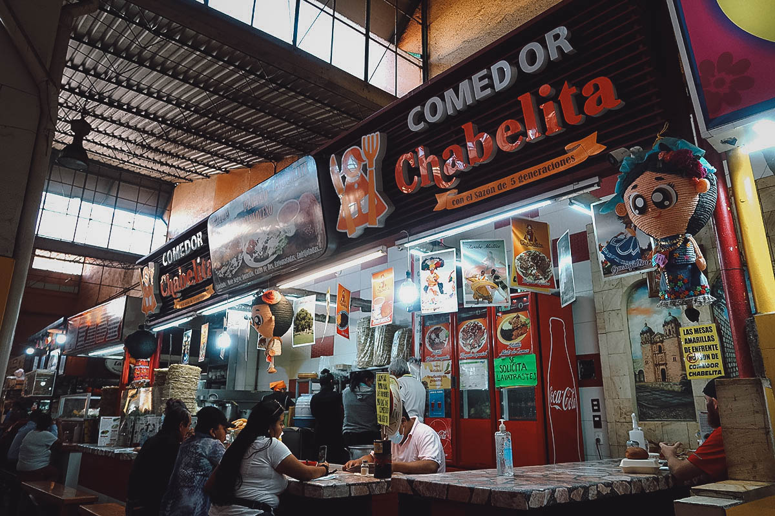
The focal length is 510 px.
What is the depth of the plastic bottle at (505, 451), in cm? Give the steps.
Edge pixels: (501, 419), (505, 475)
Real size ≈ 35.7 cm
Apparent size = √((505 − 501)² + (475 − 419)²) = 56 px
Depth = focal length × real size / apparent size = 510 × 35.7 / 56 = 325.1 cm
